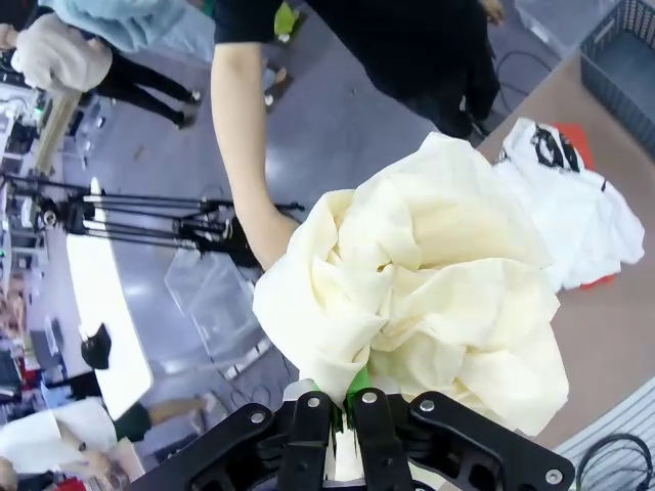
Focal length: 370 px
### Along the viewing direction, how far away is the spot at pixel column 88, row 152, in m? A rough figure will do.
Approx. 3.81 metres

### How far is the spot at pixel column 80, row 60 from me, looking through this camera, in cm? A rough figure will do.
Approx. 178 centimetres

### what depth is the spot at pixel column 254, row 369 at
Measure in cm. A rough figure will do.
Approx. 216 centimetres

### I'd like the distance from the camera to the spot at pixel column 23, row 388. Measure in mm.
Approx. 3869 millimetres

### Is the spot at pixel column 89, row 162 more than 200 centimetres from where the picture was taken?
Yep

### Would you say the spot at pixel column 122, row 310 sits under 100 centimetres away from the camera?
Nope

